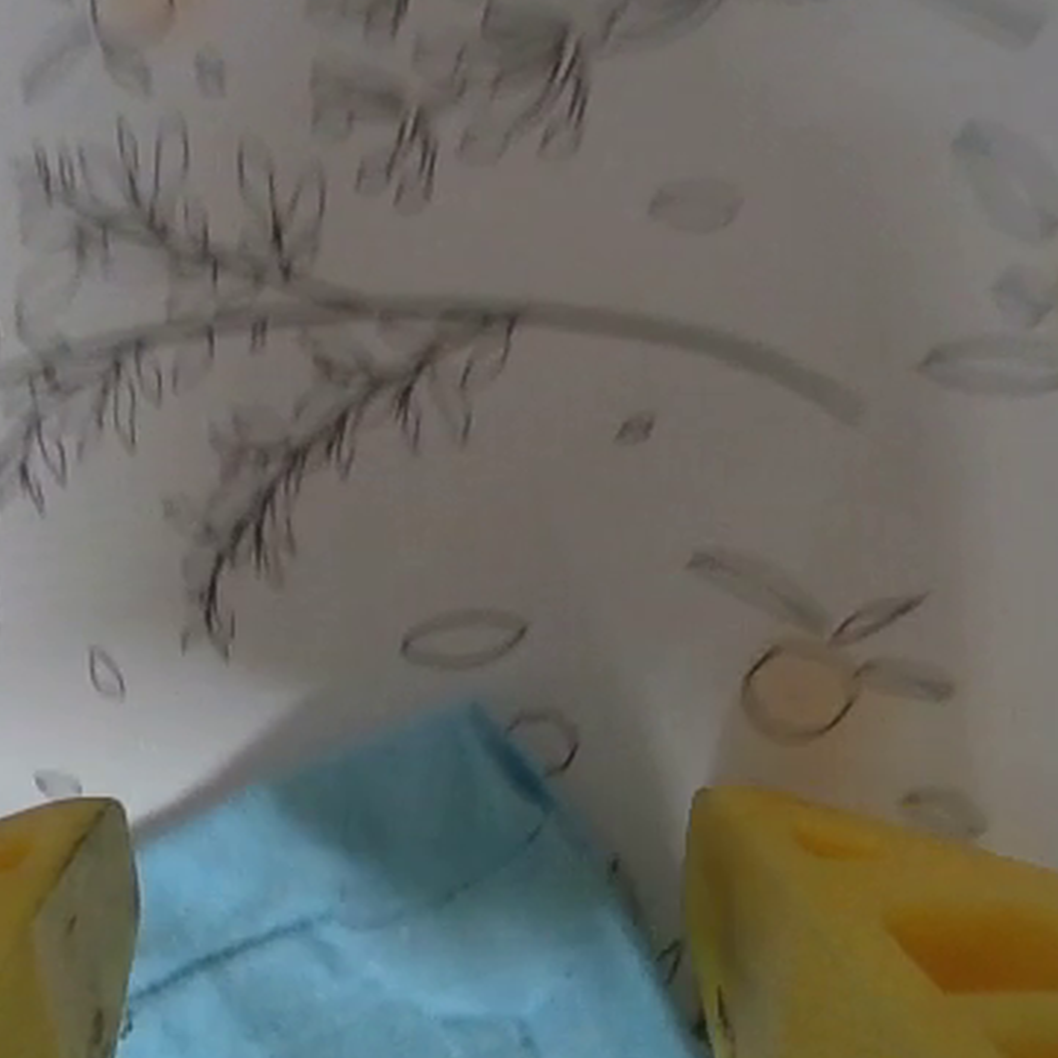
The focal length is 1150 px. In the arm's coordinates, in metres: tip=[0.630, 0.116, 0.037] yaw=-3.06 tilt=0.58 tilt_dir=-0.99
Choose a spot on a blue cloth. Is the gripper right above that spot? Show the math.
Blue cloth: pixel (391, 930)
Spot straight below the gripper: (441, 812)
Offset right in the picture ~ -0.006 m
Offset up in the picture ~ -0.012 m
Picture right, in the arm's axes = (cos(yaw), sin(yaw)) = (cos(-3.06), sin(-3.06)) = (-0.997, -0.082)
Picture up, in the arm's axes = (-sin(yaw), cos(yaw)) = (0.082, -0.997)
Move = offset right * picture right + offset up * picture up = -0.006 * (-0.997, -0.082) + (-0.012) * (0.082, -0.997) = (0.005, 0.012) m
Target = tip + move = (0.630, 0.116) + (0.005, 0.012) = (0.635, 0.128) m
Length of the move = sqrt(0.005**2 + 0.012**2) = 0.013 m
Lined up (within 0.02 m)? 0.013 < 0.02, so yes
